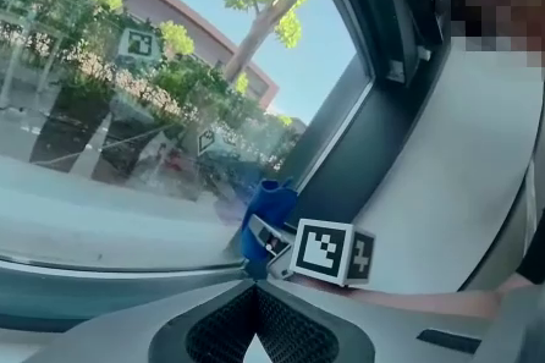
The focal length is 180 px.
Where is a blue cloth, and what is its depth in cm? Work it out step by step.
Pixel: (273, 203)
Edges: (247, 208), (281, 226)
Span in the image = sqrt((281 - 247)^2 + (226 - 208)^2) = 38 px
Actual span: about 6.7 cm
Distance from the camera = focal length * actual span / span in the image = 180 * 6.7 / 38 = 31.7 cm
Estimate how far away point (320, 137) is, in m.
0.412
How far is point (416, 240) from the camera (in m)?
0.276
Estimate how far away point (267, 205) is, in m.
0.304
